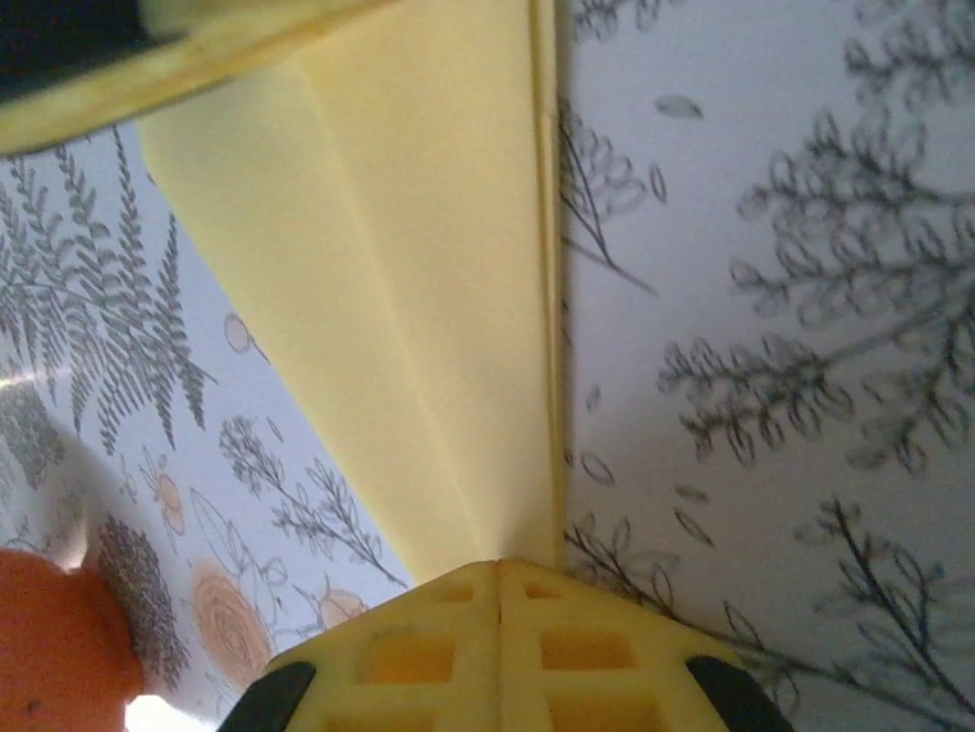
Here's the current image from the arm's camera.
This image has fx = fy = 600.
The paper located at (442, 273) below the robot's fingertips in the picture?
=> No.
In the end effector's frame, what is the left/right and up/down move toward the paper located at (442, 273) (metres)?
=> Move the gripper 0.008 metres to the left and 0.048 metres up.
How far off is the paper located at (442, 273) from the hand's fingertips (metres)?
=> That's about 0.050 metres.
